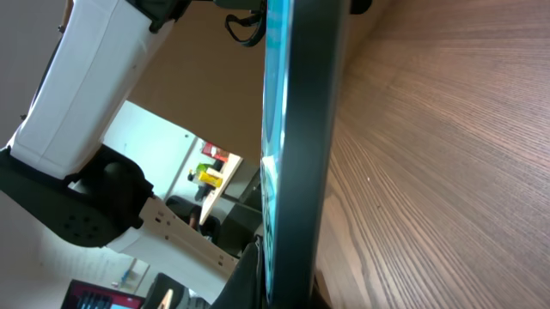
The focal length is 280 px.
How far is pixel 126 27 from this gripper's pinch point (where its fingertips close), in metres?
0.204

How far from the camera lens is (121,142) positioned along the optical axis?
273.0cm

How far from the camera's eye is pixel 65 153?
0.840 ft

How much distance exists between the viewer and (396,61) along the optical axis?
60.3 cm

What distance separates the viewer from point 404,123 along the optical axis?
0.493m

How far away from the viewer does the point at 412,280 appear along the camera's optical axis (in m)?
0.352

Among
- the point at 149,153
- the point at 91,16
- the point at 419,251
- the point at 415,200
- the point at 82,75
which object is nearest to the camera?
the point at 91,16

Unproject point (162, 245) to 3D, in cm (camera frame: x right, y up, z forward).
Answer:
(-12.9, -10.8, 32.7)

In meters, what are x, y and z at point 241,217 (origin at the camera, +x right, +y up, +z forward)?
(-0.314, -0.648, 2.831)

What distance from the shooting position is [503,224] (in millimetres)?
290

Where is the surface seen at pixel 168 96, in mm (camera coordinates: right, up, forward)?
(-289, 159, 772)

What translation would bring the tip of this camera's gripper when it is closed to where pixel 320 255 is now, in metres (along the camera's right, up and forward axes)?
(0.096, -0.164, 0.450)

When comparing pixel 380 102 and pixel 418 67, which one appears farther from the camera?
pixel 380 102

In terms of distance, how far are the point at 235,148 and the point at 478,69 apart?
2.129 ft

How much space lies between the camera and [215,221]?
281.5 cm

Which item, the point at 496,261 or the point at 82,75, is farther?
the point at 496,261

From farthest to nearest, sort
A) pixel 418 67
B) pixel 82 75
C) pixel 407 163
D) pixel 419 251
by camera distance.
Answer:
pixel 418 67
pixel 407 163
pixel 419 251
pixel 82 75

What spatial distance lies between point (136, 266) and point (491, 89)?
3.760 m

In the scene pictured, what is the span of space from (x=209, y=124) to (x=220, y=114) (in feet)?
0.151

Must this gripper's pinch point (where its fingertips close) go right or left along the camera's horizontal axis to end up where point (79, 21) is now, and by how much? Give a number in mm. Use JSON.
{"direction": "left", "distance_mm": 142}

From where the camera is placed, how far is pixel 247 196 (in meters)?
2.806

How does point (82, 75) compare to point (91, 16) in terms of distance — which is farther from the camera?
point (82, 75)

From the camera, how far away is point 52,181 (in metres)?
0.262

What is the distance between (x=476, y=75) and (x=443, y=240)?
246 millimetres

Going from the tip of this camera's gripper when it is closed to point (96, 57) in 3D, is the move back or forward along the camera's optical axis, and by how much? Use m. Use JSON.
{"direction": "forward", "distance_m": 0.122}

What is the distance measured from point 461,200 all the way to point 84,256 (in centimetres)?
379.6

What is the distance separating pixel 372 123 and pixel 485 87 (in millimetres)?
222
